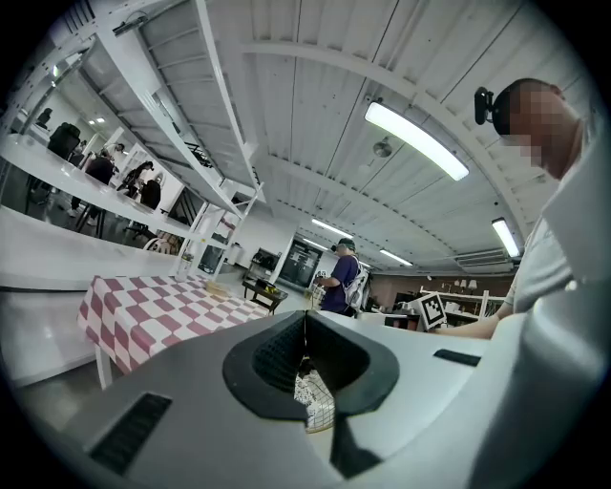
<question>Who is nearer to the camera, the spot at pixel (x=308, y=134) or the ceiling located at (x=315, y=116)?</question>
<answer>the ceiling located at (x=315, y=116)</answer>
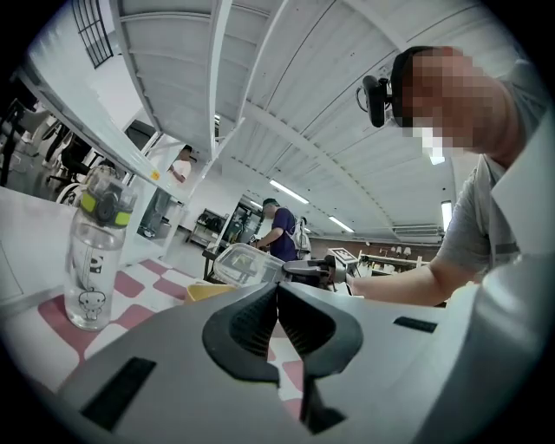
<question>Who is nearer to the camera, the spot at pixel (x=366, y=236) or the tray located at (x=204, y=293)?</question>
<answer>the tray located at (x=204, y=293)</answer>
